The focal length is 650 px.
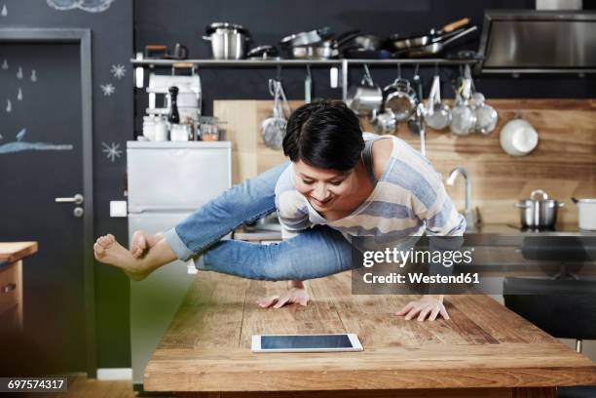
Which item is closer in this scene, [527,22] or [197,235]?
[197,235]

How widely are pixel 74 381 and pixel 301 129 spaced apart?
3023mm

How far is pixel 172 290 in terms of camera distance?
3459 mm

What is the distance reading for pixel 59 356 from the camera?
397cm

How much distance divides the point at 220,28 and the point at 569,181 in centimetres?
232

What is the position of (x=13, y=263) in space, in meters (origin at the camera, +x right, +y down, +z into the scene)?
(-1.32, 0.30, 3.02)

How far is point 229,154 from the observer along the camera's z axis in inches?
137

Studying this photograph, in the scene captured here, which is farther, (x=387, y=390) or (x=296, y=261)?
(x=296, y=261)

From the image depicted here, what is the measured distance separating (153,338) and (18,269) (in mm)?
842

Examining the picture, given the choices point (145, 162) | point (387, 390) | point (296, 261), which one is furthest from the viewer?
point (145, 162)

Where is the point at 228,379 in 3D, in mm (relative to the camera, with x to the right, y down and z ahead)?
(-136, 353, 1270)

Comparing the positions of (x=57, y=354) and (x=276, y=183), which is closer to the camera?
(x=276, y=183)

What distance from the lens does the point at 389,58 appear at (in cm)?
378

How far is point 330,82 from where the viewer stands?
3.90m

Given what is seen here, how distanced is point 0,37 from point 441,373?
11.2ft

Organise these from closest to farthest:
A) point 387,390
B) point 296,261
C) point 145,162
point 387,390 < point 296,261 < point 145,162

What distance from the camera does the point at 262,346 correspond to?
1.38 meters

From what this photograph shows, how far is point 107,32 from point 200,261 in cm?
234

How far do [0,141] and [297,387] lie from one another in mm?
3292

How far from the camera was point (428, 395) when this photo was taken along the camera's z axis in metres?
1.38

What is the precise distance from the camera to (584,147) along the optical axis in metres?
4.05

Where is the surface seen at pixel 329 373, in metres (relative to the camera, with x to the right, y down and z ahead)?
(0.06, 0.34, 1.28)

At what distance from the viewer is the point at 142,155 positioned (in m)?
3.46
